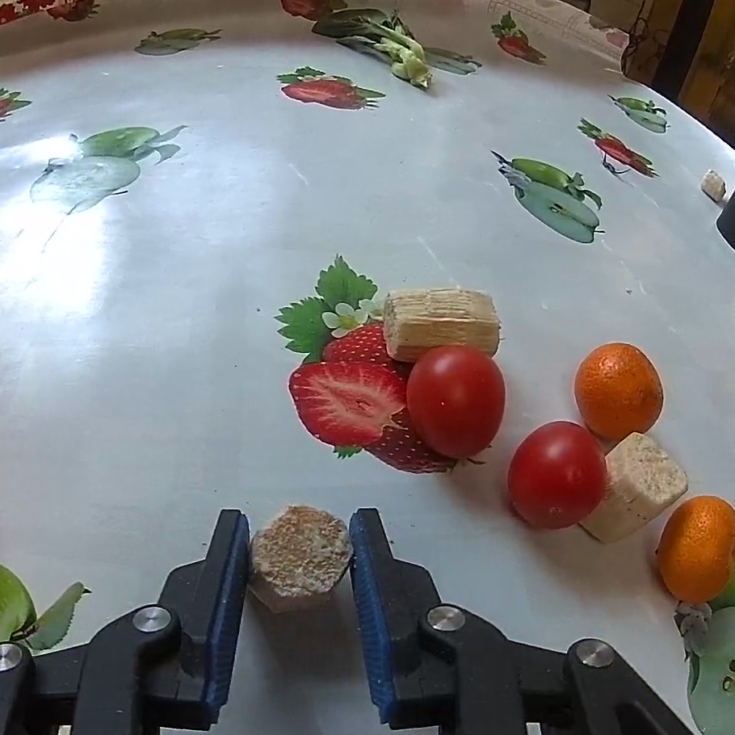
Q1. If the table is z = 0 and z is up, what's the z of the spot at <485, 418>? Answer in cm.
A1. 1.9 centimeters

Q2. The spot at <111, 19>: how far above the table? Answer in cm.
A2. 1.7 centimeters

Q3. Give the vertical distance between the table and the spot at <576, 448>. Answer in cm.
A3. 2.8 centimeters

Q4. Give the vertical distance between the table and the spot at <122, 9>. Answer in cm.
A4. 2.7 centimeters

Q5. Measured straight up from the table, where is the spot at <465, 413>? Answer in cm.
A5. 2.0 centimeters

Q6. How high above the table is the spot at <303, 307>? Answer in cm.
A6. 0.0 centimeters

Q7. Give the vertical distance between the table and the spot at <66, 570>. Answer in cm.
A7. 0.0 centimeters

